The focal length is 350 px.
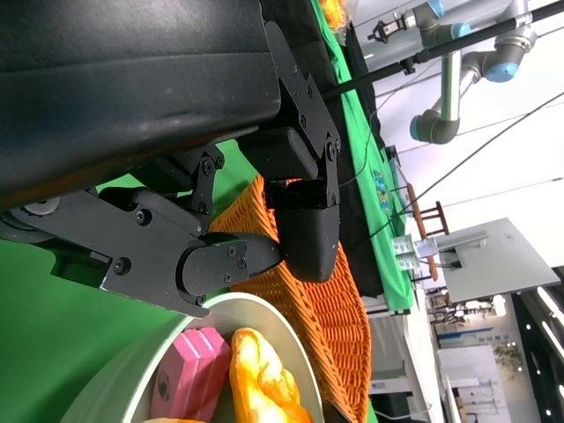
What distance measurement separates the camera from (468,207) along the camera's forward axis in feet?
6.599

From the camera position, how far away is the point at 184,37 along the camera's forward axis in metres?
0.068

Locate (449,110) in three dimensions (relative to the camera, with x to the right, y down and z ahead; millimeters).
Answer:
(651, -410, 1385)

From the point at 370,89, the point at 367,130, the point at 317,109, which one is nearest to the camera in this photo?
the point at 317,109

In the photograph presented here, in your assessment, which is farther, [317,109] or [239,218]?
[239,218]

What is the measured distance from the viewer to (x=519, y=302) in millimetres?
5181

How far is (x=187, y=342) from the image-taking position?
207 mm

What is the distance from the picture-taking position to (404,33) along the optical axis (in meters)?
1.487

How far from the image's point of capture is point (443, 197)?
2.020m

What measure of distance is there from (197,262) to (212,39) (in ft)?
0.193

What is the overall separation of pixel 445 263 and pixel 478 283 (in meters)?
0.202

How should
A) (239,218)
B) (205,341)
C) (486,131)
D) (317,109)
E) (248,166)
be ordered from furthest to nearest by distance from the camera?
(486,131)
(248,166)
(239,218)
(205,341)
(317,109)

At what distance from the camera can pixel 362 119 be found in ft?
3.390

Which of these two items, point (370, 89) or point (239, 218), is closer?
point (239, 218)

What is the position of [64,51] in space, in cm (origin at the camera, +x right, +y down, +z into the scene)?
(-3.4, -2.4, 5.2)

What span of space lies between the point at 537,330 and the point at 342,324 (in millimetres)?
6125

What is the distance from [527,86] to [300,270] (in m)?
2.072

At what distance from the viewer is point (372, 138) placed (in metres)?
1.098

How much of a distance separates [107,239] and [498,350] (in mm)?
6656

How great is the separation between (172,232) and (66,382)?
0.554 ft

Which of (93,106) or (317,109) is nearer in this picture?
(93,106)

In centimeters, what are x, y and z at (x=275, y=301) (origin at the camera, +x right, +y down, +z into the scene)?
(-1.2, 8.4, 32.5)

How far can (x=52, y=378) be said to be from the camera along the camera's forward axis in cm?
19.2
